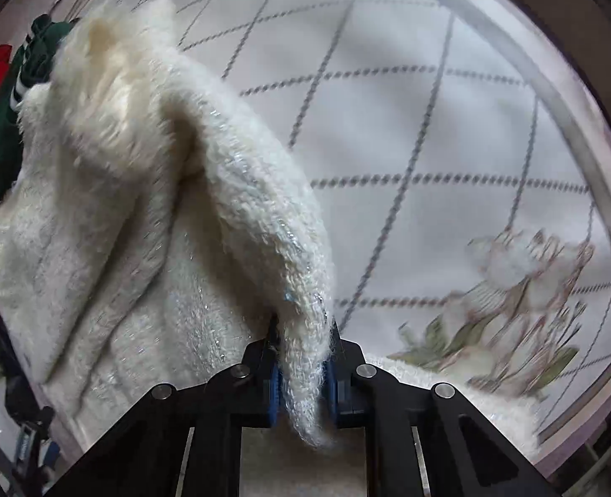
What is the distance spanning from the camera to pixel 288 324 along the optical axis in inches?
3.12

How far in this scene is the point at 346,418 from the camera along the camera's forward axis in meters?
0.059

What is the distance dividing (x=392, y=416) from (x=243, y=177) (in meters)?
0.080

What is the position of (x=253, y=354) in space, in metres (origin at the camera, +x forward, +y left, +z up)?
(0.079, 0.017, -0.035)

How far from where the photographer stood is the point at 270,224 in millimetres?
76

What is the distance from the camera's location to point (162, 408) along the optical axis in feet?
0.172

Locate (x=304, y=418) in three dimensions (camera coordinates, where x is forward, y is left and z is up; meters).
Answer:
(0.072, 0.000, -0.056)

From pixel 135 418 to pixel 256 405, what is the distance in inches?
1.39

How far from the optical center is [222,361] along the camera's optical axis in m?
0.095

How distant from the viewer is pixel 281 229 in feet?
0.249

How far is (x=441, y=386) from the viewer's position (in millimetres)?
60

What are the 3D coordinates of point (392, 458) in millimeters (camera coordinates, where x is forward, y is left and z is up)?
(40, -19, -45)

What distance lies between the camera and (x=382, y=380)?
0.213 feet

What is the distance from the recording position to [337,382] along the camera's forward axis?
0.067m

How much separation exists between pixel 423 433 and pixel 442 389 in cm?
1.4

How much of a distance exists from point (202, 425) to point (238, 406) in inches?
0.46
